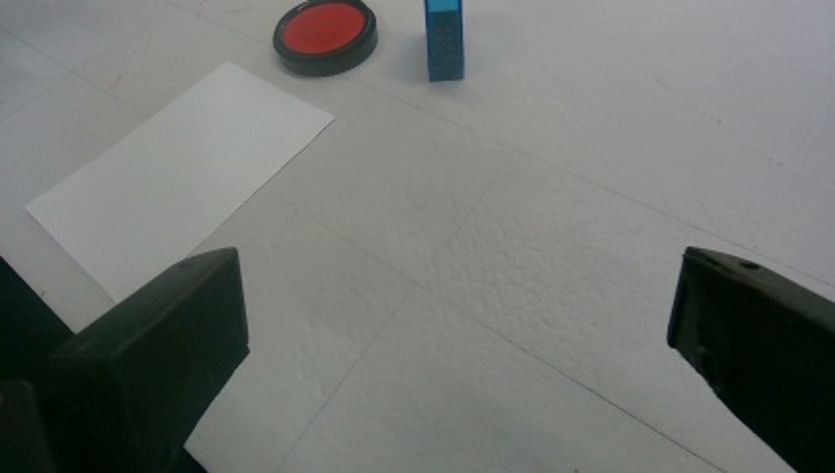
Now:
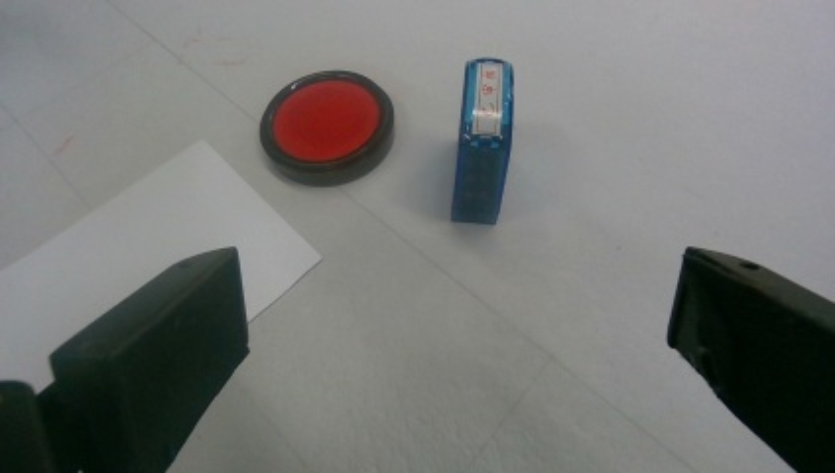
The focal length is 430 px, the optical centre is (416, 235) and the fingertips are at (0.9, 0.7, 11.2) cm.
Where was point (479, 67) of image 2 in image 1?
out of view
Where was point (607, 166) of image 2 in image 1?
[544, 32]
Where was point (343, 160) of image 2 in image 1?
[340, 50]
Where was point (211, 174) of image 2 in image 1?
[238, 81]
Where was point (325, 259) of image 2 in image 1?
[337, 118]
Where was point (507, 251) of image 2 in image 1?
[474, 93]
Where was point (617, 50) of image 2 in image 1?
out of view
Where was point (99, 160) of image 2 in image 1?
[146, 87]
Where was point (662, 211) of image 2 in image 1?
[590, 54]
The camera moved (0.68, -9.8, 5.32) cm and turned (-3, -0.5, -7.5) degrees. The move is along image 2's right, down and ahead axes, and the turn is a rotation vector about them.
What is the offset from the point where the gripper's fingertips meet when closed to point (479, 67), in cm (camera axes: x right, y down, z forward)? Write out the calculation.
In image 1: out of view, so can't triangulate
Depth ≈ 17.3 cm
Right of the camera = (x − centre x) × depth / focal length = (479 − 416) × 17.3 / 430 = 2.5 cm
Down from the camera = (y − centre y) × depth / focal length = (67 − 235) × 17.3 / 430 = -6.8 cm
Offset = (right, down, depth) − fingertips = (2.5, -6.8, 17.3) − (0.9, 0.7, 11.2) = (1.6, -7.5, 6.1) cm
Between the fingers? no
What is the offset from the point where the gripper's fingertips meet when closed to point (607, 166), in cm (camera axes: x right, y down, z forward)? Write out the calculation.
In image 1: (544, 32)
Lens distortion: small
With the camera's turn undone = (544, 32) rotated by (3, 0.5, 7.5) degrees = (579, 23)
Parallax in y = 23 − 166 = -143 px
Pixels from centre = 23 − 235 = -212 px
Depth = (focal length × move down − pixels from centre × move ahead) / parallax = (430 × (-9.8) − (-212) × 5.32) / (-143) = (-4214 − (-1127.84)) / (-143) = -3086.16 / (-143) = 21.6 cm
Right of the camera = (x − centre x) × depth / focal length = (607 − 416) × 21.6 / 430 = 9.6 cm
Down from the camera = (y − centre y) × depth / focal length = (166 − 235) × 21.6 / 430 = -3.5 cm
Offset = (right, down, depth) − fingertips = (9.6, -3.5, 21.6) − (0.9, 0.7, 11.2) = (8.7, -4.2, 10.4) cm
Between the fingers? no
